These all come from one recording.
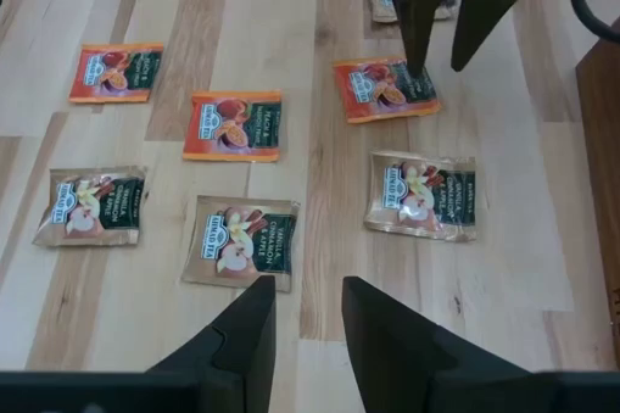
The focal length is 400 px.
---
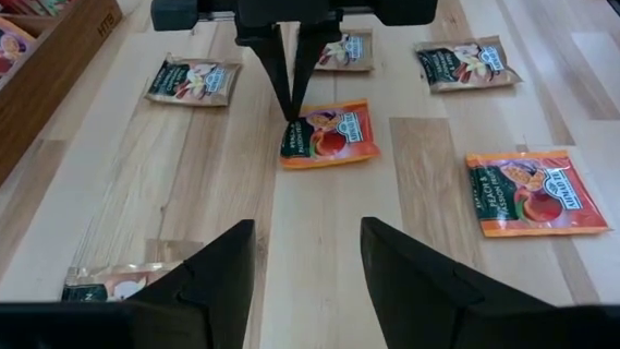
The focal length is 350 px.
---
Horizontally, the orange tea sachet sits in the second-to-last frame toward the left.
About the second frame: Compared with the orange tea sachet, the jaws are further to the left in the image.
